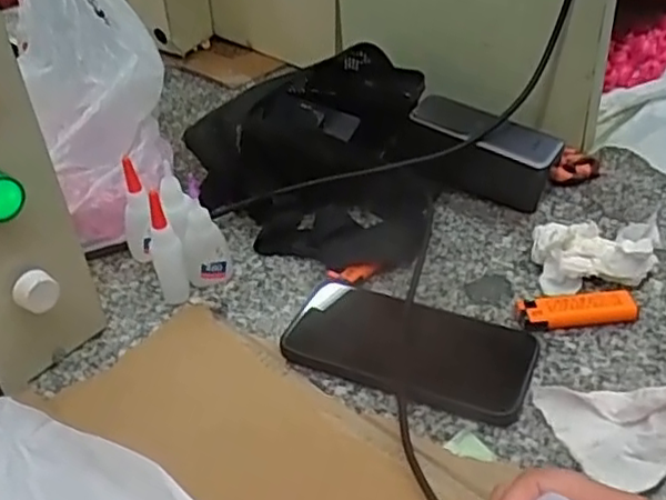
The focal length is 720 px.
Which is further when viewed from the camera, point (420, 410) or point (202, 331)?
point (202, 331)

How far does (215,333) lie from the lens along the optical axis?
51.5 cm

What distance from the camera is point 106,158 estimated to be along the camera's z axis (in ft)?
2.108

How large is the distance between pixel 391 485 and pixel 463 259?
0.736 feet

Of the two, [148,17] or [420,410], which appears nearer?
[420,410]

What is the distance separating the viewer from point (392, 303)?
51.2cm

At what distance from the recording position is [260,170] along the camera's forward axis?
608mm

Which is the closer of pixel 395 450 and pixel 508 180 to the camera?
pixel 395 450

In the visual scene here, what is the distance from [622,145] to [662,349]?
258 mm

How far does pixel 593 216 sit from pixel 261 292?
0.960 feet

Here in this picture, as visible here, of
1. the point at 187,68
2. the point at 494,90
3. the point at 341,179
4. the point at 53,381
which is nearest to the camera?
the point at 53,381

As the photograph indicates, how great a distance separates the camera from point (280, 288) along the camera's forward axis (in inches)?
22.05

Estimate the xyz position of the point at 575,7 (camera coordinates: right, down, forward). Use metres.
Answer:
(0.225, -0.225, 0.668)

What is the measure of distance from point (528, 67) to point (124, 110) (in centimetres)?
40.5

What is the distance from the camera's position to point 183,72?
36.25 inches

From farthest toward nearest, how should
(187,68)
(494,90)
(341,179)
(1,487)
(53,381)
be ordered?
(187,68) > (494,90) > (341,179) > (53,381) > (1,487)

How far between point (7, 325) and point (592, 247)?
41.3 centimetres

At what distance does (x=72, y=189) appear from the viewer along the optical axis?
0.595 metres

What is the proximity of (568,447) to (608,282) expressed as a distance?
0.156m

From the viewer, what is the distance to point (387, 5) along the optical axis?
77.1cm

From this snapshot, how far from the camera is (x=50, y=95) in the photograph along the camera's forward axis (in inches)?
25.49

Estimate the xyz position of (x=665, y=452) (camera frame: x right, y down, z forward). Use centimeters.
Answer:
(19.0, 11.6, 40.9)

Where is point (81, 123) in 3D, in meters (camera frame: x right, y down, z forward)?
(-0.222, -0.111, 0.633)
